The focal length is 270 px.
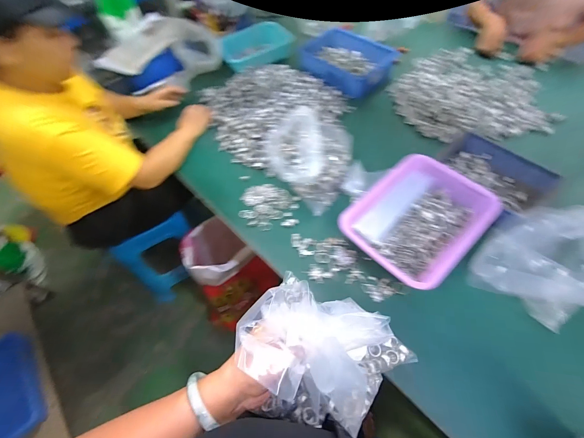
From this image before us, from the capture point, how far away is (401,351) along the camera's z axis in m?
0.431

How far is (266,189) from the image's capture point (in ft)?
2.439

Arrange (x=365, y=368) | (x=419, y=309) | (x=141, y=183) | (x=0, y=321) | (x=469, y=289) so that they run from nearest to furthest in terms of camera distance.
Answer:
(x=365, y=368), (x=469, y=289), (x=419, y=309), (x=141, y=183), (x=0, y=321)

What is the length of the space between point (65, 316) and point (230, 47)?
151.5 cm

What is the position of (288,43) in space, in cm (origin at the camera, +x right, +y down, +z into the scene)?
(-1.5, -67.4, 102.4)

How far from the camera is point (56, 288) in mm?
1502

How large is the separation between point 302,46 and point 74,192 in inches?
35.71

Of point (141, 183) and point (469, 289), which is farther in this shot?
point (141, 183)

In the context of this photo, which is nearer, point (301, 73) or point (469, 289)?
point (469, 289)

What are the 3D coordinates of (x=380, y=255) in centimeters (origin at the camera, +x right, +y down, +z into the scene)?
(17.9, 7.5, 54.3)

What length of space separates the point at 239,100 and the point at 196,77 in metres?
0.258

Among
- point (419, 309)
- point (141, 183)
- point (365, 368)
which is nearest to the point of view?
point (365, 368)

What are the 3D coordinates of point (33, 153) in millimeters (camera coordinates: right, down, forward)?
(-547, -137, 565)

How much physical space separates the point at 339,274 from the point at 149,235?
834 millimetres

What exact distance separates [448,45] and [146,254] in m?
1.431

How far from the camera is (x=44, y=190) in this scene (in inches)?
26.14

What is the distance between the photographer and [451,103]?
0.768 meters

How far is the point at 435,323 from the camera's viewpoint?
630 millimetres

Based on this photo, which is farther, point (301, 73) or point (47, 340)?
point (47, 340)

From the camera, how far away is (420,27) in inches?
39.38

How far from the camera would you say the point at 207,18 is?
1.024 metres

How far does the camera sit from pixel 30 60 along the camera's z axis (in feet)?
1.809

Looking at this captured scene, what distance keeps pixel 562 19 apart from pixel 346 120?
780mm
